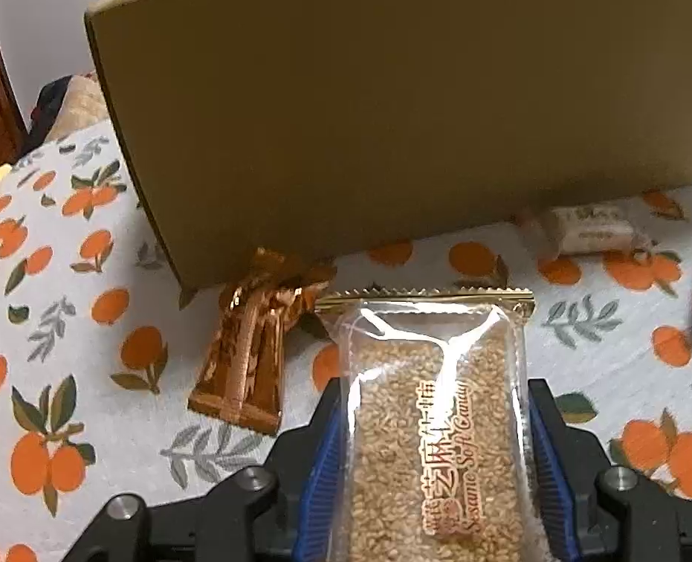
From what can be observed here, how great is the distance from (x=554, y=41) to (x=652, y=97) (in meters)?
0.071

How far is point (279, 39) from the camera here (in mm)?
120

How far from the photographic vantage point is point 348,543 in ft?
0.284

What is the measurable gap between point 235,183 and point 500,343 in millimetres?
103

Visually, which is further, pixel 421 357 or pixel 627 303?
pixel 627 303

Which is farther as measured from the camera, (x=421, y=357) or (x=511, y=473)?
(x=421, y=357)

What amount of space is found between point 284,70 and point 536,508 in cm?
13.6

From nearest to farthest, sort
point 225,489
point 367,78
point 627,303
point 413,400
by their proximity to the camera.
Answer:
1. point 225,489
2. point 413,400
3. point 367,78
4. point 627,303

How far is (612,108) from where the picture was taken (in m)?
0.163

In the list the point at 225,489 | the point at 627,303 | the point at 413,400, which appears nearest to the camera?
the point at 225,489

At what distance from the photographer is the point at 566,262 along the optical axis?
186mm

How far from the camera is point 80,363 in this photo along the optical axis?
17.0cm

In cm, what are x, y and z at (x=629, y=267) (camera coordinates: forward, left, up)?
(18.1, -13.0, 0.6)

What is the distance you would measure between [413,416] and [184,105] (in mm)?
111

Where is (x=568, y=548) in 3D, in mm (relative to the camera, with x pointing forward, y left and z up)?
(60, -34, -45)

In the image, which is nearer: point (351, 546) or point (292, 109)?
point (351, 546)

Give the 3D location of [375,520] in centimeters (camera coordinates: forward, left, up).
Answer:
(9.0, -0.4, -5.2)

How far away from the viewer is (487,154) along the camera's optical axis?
17.1 cm

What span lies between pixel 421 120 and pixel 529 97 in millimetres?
44

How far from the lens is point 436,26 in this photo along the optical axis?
0.125m

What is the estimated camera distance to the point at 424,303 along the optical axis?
0.412ft

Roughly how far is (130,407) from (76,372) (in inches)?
1.39

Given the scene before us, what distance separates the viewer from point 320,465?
0.087 metres
